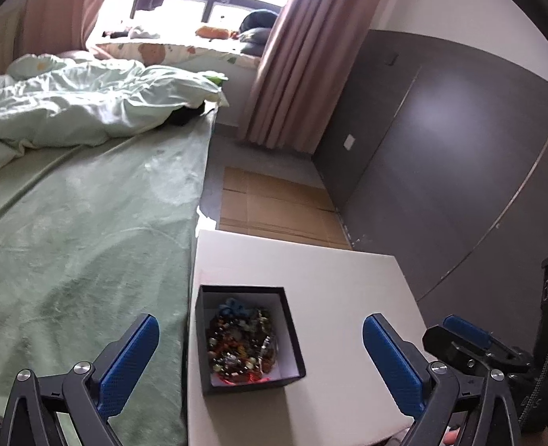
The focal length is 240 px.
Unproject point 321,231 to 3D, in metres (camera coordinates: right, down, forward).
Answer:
(0.252, 0.044, 1.270)

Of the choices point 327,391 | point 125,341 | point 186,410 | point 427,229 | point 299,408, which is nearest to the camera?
point 125,341

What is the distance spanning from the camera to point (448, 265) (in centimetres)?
67.8

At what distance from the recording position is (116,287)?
0.263 meters

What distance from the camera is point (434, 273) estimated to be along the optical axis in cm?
73.1

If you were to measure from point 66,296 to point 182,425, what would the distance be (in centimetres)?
21.6

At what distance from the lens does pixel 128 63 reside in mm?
846

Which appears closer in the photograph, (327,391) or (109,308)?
(109,308)

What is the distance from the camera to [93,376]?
0.173 ft

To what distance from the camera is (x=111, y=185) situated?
1.298 feet

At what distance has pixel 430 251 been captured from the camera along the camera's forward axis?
77.3 centimetres

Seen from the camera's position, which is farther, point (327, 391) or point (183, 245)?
point (183, 245)

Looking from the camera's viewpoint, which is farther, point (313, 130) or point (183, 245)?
point (313, 130)

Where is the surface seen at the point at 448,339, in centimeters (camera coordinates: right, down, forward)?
(10.8, 6.7, 10.8)

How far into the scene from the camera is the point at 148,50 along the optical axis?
1188 mm

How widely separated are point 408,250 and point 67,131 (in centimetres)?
120.1

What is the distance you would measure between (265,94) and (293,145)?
1.518ft

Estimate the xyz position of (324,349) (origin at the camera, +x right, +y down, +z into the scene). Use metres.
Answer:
(0.074, 0.177, 0.308)

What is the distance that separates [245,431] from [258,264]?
248 mm

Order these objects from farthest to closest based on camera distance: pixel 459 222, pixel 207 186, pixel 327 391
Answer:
pixel 207 186, pixel 459 222, pixel 327 391

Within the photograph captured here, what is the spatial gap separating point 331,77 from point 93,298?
171.9cm

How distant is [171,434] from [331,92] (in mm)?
1841

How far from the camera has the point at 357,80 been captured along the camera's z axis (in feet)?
4.502
